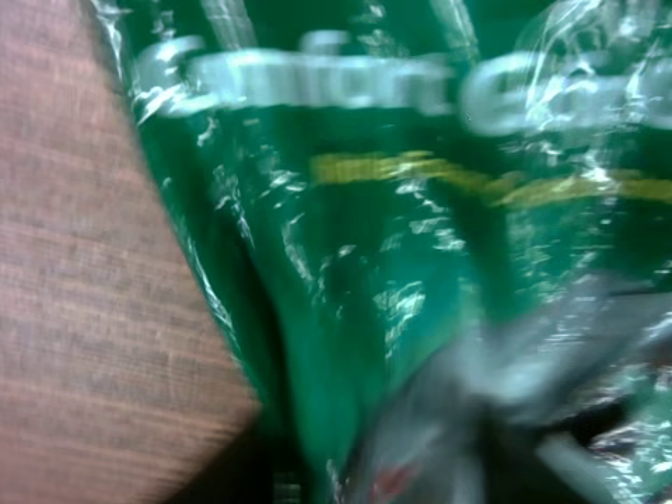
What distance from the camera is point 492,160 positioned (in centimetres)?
7.8

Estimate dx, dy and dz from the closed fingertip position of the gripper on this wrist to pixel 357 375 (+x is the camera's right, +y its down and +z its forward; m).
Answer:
(-0.004, -0.011, -0.007)

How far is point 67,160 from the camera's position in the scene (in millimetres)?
81

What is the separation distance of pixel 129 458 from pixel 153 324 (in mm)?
33

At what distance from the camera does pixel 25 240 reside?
8.6 cm

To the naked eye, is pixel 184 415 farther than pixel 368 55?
Yes

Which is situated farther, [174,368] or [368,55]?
[174,368]

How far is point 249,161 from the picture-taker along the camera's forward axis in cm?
7.9

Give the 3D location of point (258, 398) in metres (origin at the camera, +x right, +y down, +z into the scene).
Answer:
(-0.015, 0.029, 0.092)

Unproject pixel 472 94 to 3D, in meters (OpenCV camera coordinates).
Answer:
(0.023, -0.026, 0.074)

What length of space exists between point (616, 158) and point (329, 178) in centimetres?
5.1

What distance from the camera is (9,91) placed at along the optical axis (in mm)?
78

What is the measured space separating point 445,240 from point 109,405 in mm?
75

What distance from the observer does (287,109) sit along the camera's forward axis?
77mm

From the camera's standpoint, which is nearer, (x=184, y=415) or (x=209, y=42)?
(x=209, y=42)

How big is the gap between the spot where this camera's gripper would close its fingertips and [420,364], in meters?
0.02

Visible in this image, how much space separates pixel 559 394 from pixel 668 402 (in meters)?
0.03

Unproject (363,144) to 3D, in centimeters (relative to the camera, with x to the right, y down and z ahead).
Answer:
(0.5, -1.8, 7.8)

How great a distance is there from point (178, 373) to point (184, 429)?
0.01m

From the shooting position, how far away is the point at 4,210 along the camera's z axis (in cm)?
8.4

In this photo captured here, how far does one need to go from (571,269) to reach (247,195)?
0.06m

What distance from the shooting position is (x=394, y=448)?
0.294 feet

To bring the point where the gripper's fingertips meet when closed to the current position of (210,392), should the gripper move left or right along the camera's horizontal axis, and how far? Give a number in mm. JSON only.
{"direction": "left", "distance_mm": 34}

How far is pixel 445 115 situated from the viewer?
0.07 m
